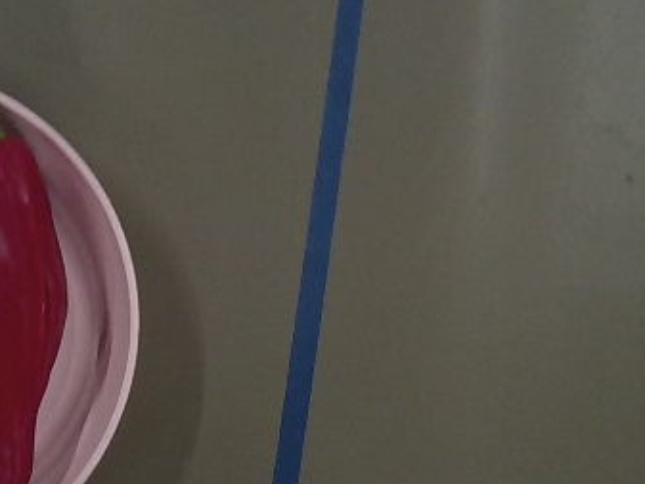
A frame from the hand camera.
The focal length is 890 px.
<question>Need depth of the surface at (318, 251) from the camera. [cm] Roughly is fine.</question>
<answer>Approx. 36 centimetres</answer>
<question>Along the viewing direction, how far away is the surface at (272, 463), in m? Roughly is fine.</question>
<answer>Approx. 0.34 metres</answer>
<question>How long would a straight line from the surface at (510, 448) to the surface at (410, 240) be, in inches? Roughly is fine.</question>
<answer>Approx. 4 inches</answer>
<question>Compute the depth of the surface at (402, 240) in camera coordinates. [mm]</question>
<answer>Approx. 362 millimetres</answer>
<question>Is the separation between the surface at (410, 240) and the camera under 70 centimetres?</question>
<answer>Yep</answer>
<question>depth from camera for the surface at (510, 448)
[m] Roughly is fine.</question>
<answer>Approx. 0.35 metres</answer>
